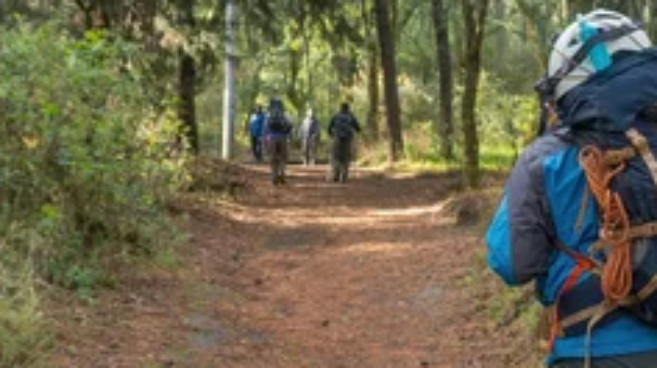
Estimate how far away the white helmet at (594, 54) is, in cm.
294.5
